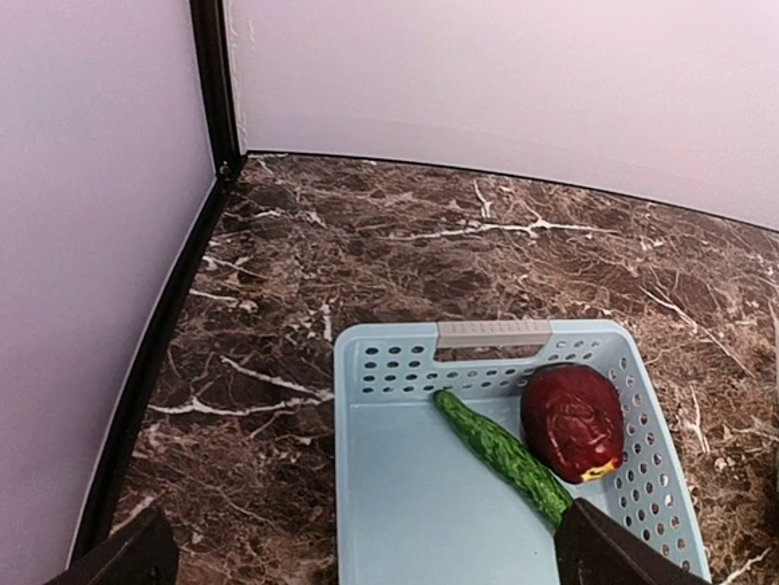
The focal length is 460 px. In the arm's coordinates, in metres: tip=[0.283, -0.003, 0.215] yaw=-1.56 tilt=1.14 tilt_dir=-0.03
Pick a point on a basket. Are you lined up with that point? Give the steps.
Basket: pixel (396, 518)
Where the gripper would land if lowered vertically: (349, 582)
Error right in the picture ~ 0.034 m
Error up in the picture ~ 0.051 m
Picture right, in the arm's axes = (cos(yaw), sin(yaw)) = (cos(-1.56), sin(-1.56)) = (0.011, -1.000)
Picture up, in the arm's axes = (-sin(yaw), cos(yaw)) = (1.000, 0.011)
Move = error right * picture right + error up * picture up = 0.034 * (0.011, -1.000) + 0.051 * (1.000, 0.011) = (0.051, -0.033) m
Goal = tip + move = (0.283, -0.003) + (0.051, -0.033) = (0.334, -0.036) m
Length of the move = sqrt(0.051**2 + (-0.033)**2) = 0.061 m
Lined up (within 0.02 m)? 0.061 >= 0.02, so no
